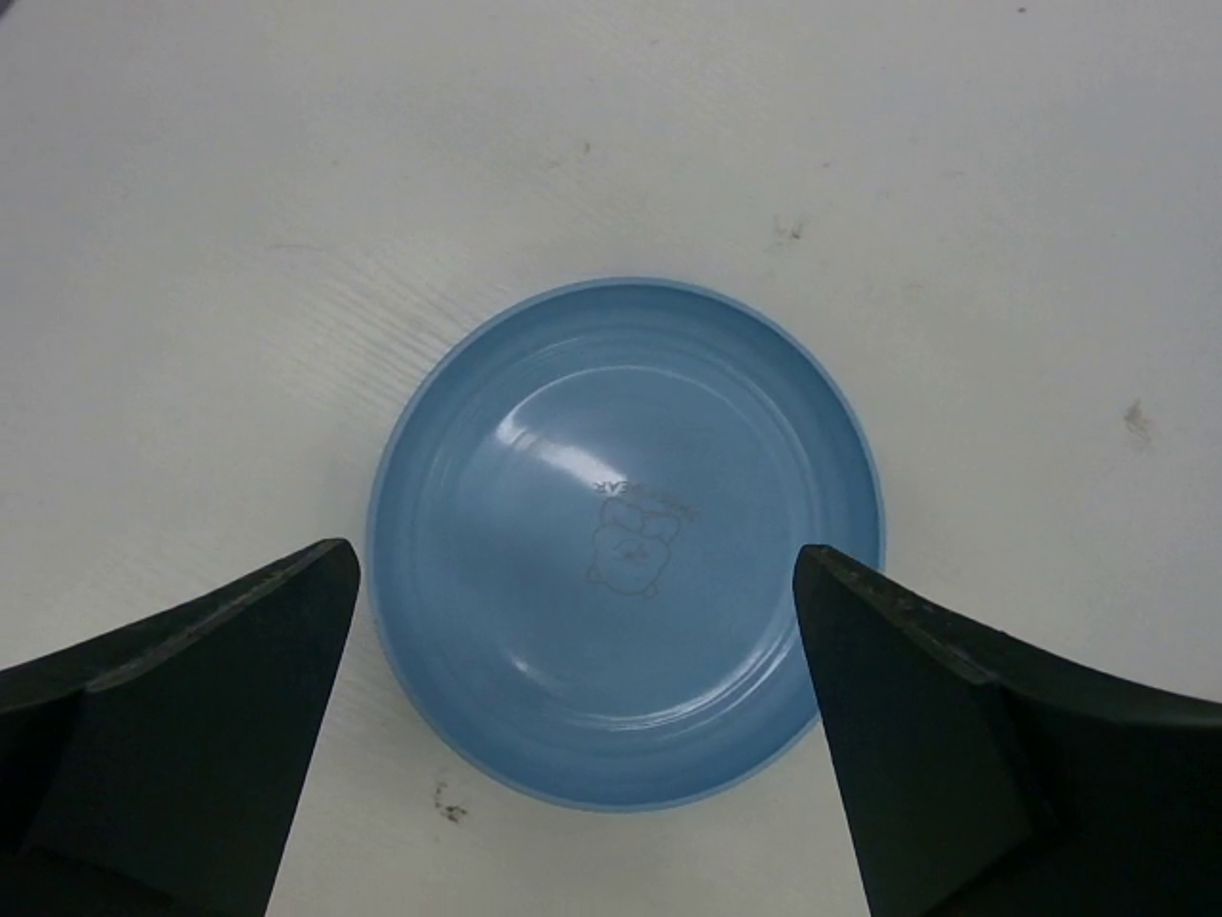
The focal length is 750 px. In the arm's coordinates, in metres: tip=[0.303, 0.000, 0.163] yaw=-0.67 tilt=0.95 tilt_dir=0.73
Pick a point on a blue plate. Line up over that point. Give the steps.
Blue plate: at (625, 545)
Going straight down, the gripper lands at: (501, 532)
Error right in the picture: about 0.049 m
Error up in the picture: about -0.005 m
Picture right, in the arm's axes = (cos(yaw), sin(yaw)) = (cos(-0.67), sin(-0.67)) = (0.784, -0.621)
Picture up, in the arm's axes = (-sin(yaw), cos(yaw)) = (0.621, 0.784)
Move = error right * picture right + error up * picture up = 0.049 * (0.784, -0.621) + (-0.005) * (0.621, 0.784) = (0.035, -0.034) m
New position = tip + move = (0.303, 0.000) + (0.035, -0.034) = (0.338, -0.034) m
Length of the move = sqrt(0.035^2 + (-0.034)^2) = 0.049 m
Lined up before the move (within 0.02 m)? 0.049 >= 0.02, so no
